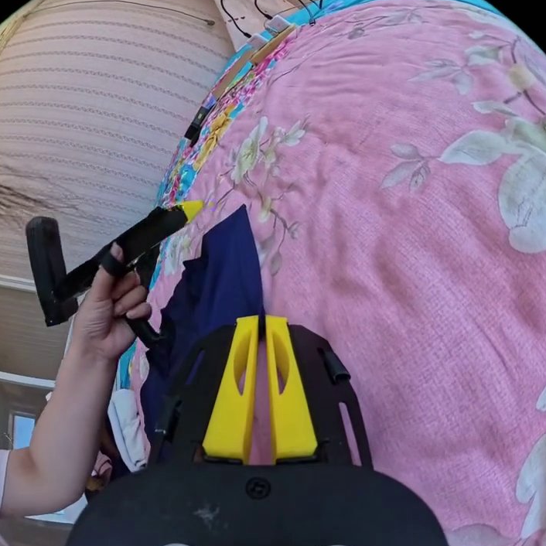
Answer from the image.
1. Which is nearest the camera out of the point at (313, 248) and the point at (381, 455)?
The point at (381, 455) is the nearer one.
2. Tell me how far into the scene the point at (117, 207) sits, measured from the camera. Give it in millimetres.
Around 1391 millimetres.
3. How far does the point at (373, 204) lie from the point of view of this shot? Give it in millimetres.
Close to 128 millimetres.
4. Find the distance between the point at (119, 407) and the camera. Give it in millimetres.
Approximately 543 millimetres.
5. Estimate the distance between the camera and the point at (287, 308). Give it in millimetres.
I'd estimate 160 millimetres.
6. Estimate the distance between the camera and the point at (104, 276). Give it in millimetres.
Around 181 millimetres.
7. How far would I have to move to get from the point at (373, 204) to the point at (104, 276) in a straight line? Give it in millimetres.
Best guess: 242 millimetres.
